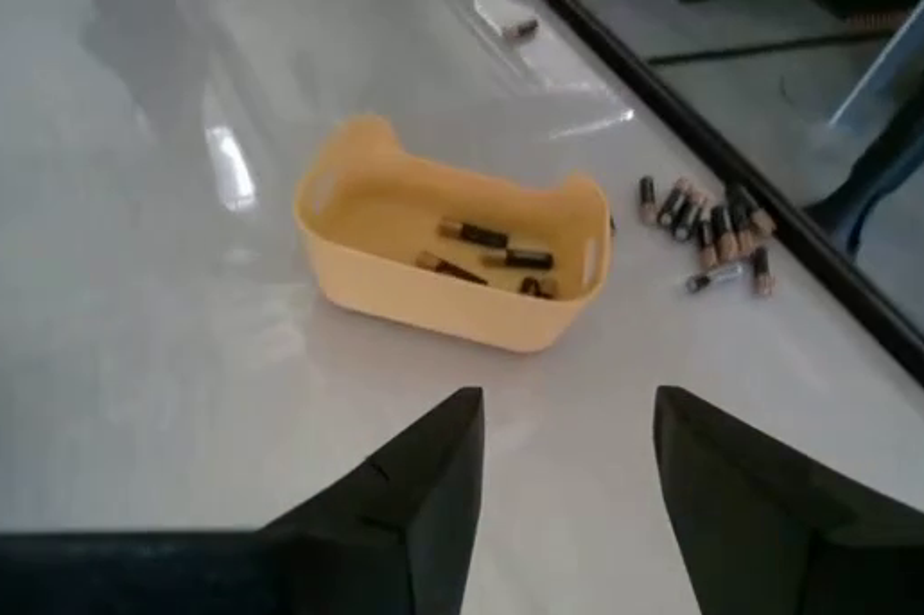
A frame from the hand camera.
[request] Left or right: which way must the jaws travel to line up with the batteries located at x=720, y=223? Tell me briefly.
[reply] To grasp the batteries located at x=720, y=223, the jaws have to slide right.
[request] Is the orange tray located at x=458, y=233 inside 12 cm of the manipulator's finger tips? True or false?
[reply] false
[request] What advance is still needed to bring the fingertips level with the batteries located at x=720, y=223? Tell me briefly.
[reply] The approach-axis offset between the TCP and the batteries located at x=720, y=223 is 32.4 cm.
